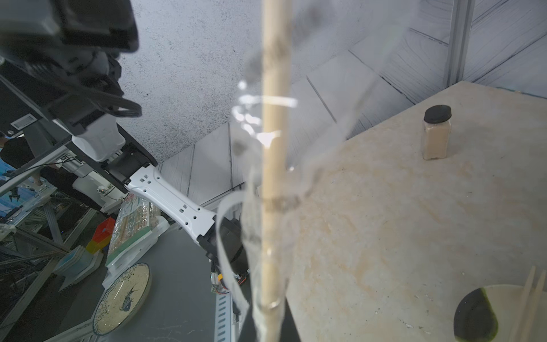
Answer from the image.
### How long is it, the spice jar?
4.2 inches

### Which one is less deep in the scene, the spice jar or the cream plate seen at (x=122, y=299)?
the spice jar

